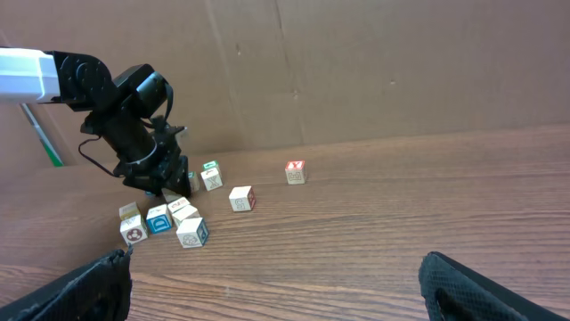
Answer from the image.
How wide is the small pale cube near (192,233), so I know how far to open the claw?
About 0.041 meters across.
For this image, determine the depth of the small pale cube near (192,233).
The depth is 0.394 meters.
